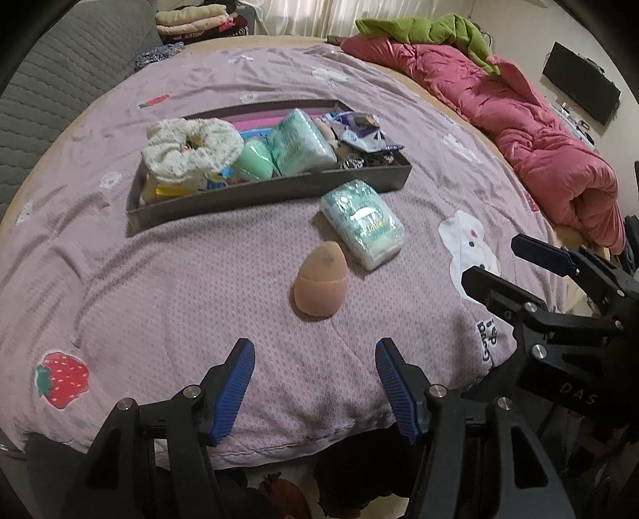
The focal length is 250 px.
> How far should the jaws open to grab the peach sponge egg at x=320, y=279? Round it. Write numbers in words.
four centimetres
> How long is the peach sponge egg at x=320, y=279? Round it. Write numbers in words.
six centimetres
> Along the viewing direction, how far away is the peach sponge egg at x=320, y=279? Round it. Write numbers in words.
seventeen centimetres
